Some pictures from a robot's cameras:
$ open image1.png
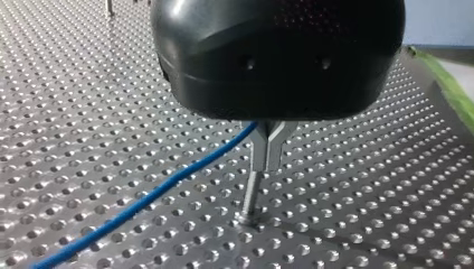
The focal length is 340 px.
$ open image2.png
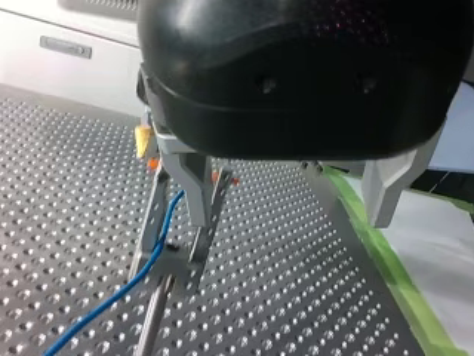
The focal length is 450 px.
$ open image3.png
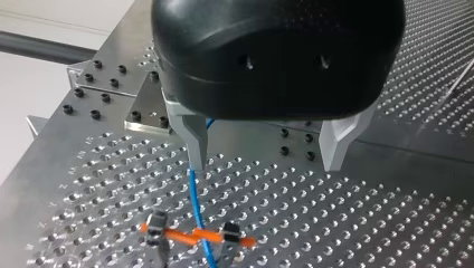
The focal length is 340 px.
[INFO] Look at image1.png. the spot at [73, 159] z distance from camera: 273 mm
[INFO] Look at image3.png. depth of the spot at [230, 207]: 325 mm
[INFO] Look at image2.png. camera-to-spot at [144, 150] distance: 397 mm
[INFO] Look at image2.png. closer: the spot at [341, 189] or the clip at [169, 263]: the clip at [169, 263]
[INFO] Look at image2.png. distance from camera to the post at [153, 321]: 215 mm
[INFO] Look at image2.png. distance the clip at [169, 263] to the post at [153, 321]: 37 mm
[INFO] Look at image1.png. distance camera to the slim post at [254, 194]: 234 mm
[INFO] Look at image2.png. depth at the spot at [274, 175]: 686 mm
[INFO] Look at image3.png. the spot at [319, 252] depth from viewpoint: 305 mm
